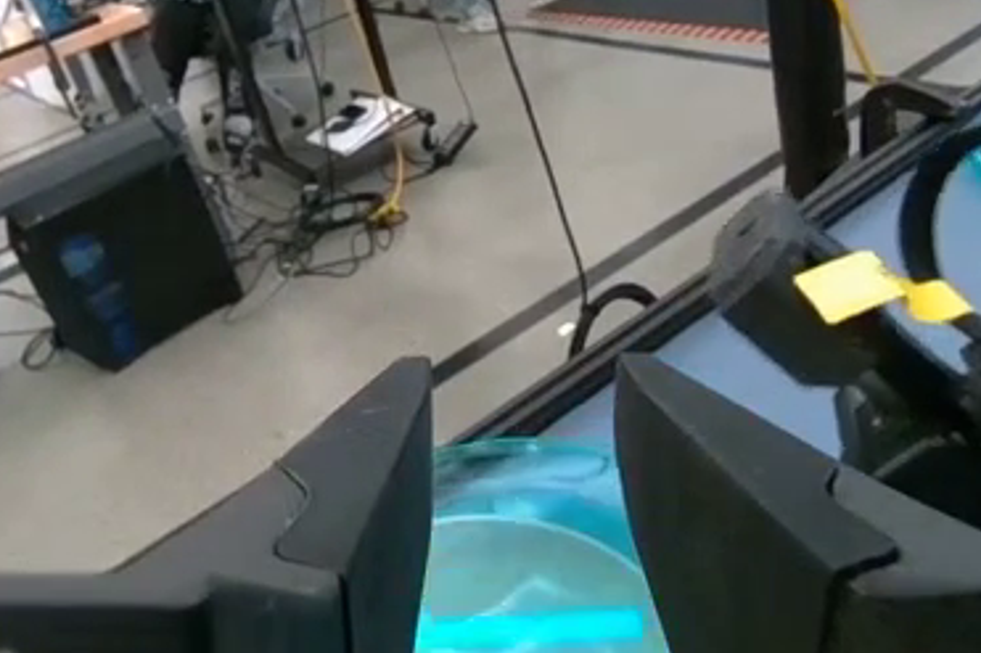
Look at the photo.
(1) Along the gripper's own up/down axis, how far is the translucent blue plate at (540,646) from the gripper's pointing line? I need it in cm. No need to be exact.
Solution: down 20
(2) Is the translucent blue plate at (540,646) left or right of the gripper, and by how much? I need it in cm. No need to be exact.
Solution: right 3
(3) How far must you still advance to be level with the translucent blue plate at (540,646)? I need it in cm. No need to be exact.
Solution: 16
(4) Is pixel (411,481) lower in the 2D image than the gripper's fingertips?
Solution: yes
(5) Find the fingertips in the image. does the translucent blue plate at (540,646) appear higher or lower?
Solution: lower
